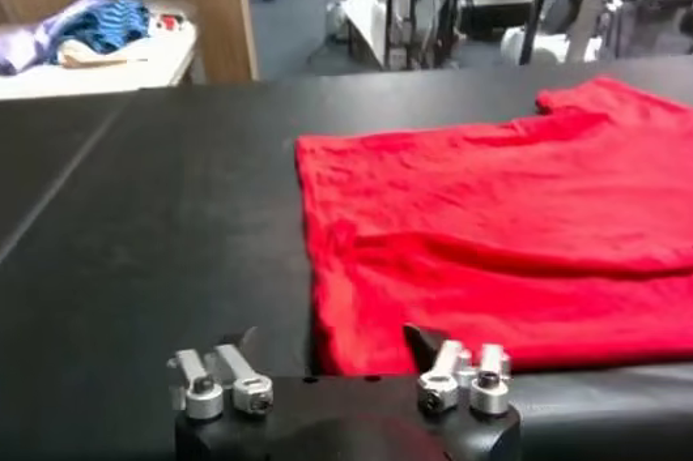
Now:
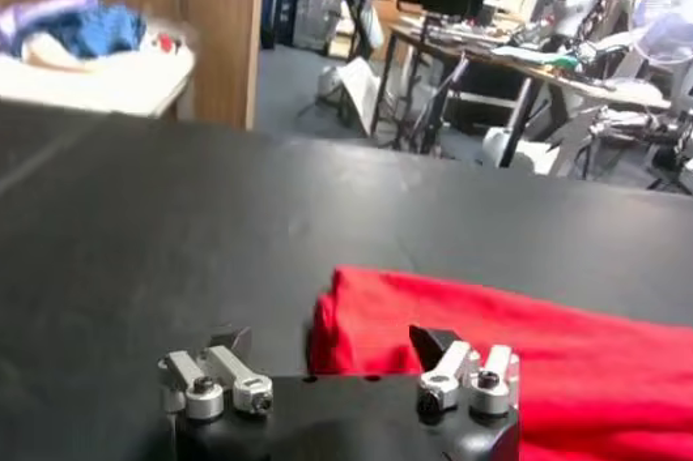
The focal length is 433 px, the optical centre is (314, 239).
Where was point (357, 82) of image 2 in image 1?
[363, 13]
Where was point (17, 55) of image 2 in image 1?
[56, 62]
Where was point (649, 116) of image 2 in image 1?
out of view
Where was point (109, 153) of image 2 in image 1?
[145, 122]
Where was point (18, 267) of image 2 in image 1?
[109, 201]
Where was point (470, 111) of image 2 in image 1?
[485, 17]
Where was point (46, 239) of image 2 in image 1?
[120, 184]
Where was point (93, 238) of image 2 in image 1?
[150, 178]
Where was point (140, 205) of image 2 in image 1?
[176, 152]
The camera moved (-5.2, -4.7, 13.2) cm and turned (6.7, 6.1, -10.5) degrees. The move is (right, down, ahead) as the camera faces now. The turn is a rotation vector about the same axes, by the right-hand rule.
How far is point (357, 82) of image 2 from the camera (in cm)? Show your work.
In image 1: (363, 13)
Lens distortion: small
With the camera's turn undone = (363, 13) rotated by (-6.7, -6.1, 10.5) degrees = (349, 83)
Shift in x = 349 - 357 = -8 px, too small to triangulate
Depth by eye ≈ 304.0 cm
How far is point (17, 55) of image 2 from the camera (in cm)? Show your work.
In image 1: (56, 62)
Lens distortion: small
With the camera's turn undone = (56, 62) rotated by (-6.7, -6.1, 10.5) degrees = (38, 61)
Shift in x = 38 - 17 = 21 px
Pixels from centre = 38 - 314 = -276 px
Depth = (focal length · move right - pixels from centre · move ahead) / shift = (433 · (-5.2) - (-276) · 13.2) / 21 = (-2251.6 - (-3643.2)) / 21 = 1391.6 / 21 = 66.3 cm
